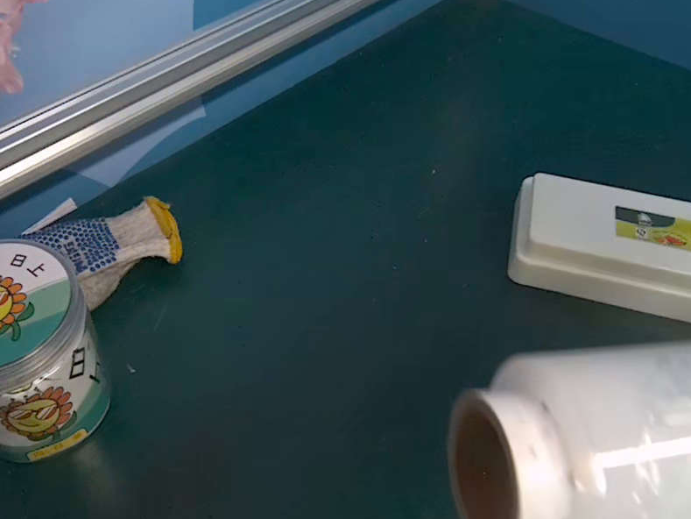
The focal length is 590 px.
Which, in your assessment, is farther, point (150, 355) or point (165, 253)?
point (165, 253)

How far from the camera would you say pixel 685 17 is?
0.596 m

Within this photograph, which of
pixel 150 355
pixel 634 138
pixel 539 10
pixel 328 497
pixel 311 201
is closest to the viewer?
pixel 328 497

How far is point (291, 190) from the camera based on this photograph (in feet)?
1.514

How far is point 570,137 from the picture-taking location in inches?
20.63

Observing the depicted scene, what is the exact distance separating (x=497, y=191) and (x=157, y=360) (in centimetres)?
28.4

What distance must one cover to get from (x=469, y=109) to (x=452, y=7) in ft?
0.604

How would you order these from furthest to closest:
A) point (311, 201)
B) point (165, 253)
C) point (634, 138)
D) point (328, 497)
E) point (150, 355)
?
point (634, 138) → point (311, 201) → point (165, 253) → point (150, 355) → point (328, 497)

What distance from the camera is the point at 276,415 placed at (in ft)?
1.092

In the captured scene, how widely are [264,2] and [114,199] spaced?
193mm

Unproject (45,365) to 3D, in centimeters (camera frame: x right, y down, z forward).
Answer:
(-14.1, 4.7, 26.2)

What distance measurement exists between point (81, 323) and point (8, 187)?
13.4 cm

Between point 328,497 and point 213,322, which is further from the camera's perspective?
point 213,322

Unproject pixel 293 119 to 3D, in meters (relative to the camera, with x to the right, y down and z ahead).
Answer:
(-0.048, -0.111, 0.521)

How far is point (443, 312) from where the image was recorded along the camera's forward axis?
0.390m

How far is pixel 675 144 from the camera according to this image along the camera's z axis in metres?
0.526

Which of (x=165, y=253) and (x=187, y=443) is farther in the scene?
(x=165, y=253)

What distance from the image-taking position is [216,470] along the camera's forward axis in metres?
0.309

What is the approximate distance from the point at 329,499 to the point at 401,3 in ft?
1.622

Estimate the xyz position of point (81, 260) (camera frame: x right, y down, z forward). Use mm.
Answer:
(-181, 2, 385)

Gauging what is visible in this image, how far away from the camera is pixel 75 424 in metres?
0.301

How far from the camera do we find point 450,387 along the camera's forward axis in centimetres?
35.3

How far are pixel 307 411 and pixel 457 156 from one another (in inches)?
10.04
